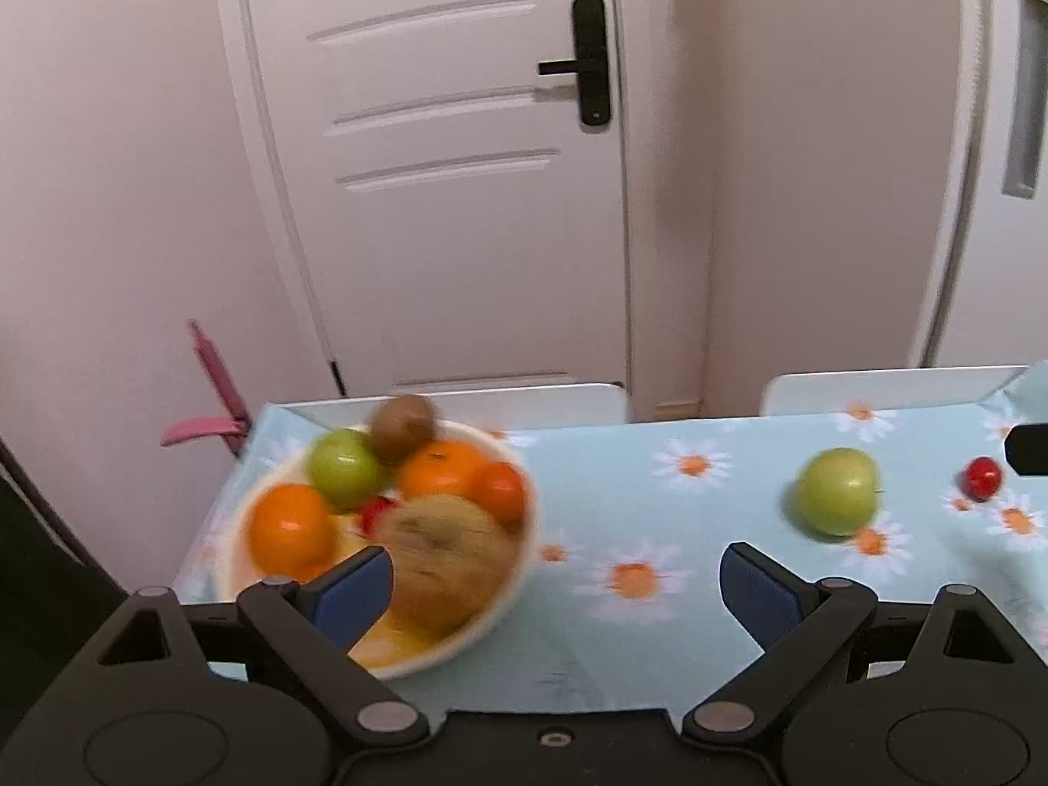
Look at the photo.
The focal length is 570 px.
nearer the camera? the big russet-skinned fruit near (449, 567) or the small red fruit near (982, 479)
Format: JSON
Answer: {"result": "big russet-skinned fruit"}
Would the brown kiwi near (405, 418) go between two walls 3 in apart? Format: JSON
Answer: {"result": true}
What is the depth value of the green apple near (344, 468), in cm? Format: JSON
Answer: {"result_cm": 34.0}
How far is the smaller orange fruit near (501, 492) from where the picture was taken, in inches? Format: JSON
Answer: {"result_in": 12.0}
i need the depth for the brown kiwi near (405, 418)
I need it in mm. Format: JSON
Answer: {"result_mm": 328}
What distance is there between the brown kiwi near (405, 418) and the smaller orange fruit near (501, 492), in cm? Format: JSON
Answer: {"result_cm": 7.5}
